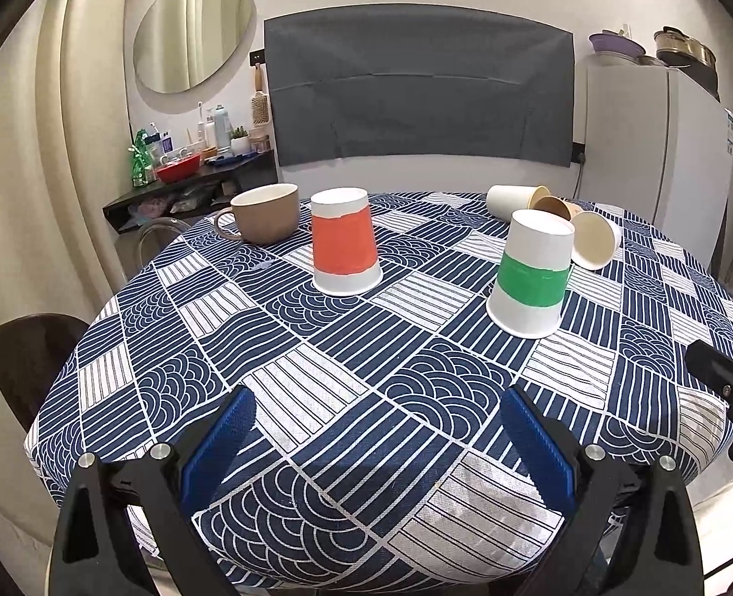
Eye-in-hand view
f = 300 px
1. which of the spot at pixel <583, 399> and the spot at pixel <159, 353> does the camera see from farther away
the spot at pixel <159, 353>
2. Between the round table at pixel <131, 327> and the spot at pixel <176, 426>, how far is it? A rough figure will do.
0.18 meters
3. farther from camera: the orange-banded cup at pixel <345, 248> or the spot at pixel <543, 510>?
the orange-banded cup at pixel <345, 248>
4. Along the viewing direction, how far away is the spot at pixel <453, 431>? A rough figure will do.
0.17 meters
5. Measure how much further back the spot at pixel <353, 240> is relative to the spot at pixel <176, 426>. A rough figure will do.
0.10 meters
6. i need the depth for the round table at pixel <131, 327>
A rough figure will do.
0.27 meters
